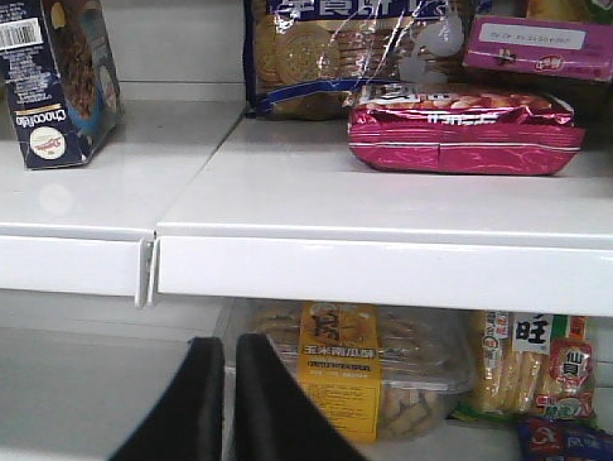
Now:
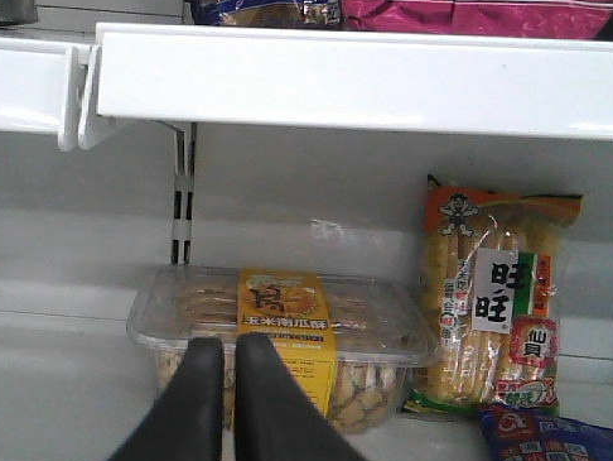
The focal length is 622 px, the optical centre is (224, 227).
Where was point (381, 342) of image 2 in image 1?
[422, 371]
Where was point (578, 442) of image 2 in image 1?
[599, 459]
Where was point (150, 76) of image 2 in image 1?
[193, 266]
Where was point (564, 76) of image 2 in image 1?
[485, 265]
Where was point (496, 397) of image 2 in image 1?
[536, 409]
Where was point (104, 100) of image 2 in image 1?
[163, 284]
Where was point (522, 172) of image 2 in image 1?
hidden
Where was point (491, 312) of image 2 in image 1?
[531, 335]
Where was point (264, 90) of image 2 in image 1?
[269, 275]
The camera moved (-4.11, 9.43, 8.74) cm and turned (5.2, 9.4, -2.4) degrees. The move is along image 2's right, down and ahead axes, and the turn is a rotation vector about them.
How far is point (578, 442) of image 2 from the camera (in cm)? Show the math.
In image 1: (599, 459)
Lens distortion: small
Without the rotation = (599, 459) rotated by (-5.2, -9.4, 2.4) degrees = (472, 517)
Disparity in x = 472 − 578 = -106 px
Pixels from centre = 472 − 224 = 248 px
Depth = (focal length × move right − pixels from centre × move ahead) ÷ disparity = (622 × (-4.11) − 248 × 8.74) ÷ (-106) = (-2556.42 − 2167.52) ÷ (-106) = -4723.94 ÷ (-106) = 44.6 cm
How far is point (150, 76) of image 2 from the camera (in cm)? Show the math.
In image 1: (193, 266)
Lens distortion: small
Without the rotation = (193, 266) rotated by (-5.2, -9.4, 2.4) degrees = (85, 321)
Disparity in y = 321 − 76 = 245 px
Pixels from centre = 321 − 227 = 94 px
Depth = (focal length × move down − pixels from centre × move ahead) ÷ disparity = (622 × 9.43 − 94 × 8.74) ÷ 245 = (5865.46 − 821.56) ÷ 245 = 5043.9 ÷ 245 = 20.6 cm
